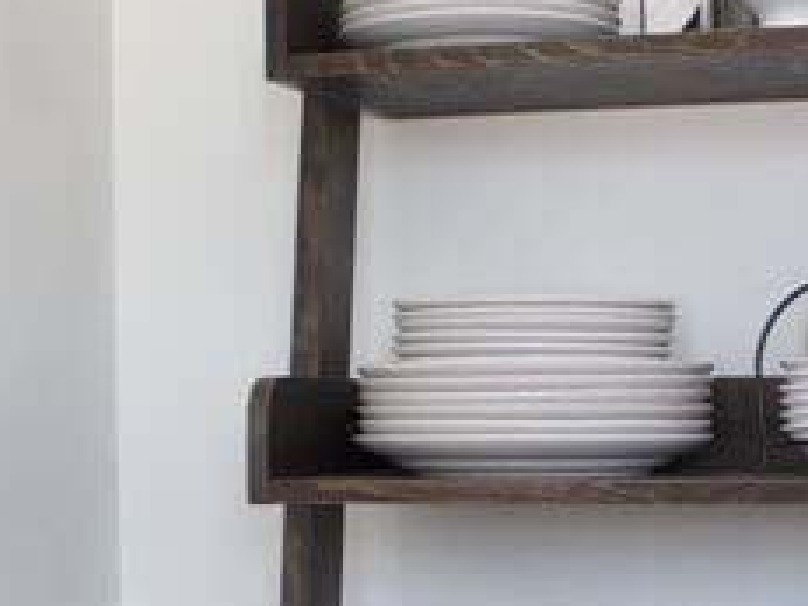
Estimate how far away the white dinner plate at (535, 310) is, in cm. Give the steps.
Endpoints: (393, 312), (676, 314)
Actual span ≈ 22.9 cm
Apparent span = √((676 - 393)² + (314 - 312)²) = 283 px
Focal length ≈ 2370 px
Depth = focal length · actual span / apparent span = 2370 · 22.9 / 283 = 191.8 cm
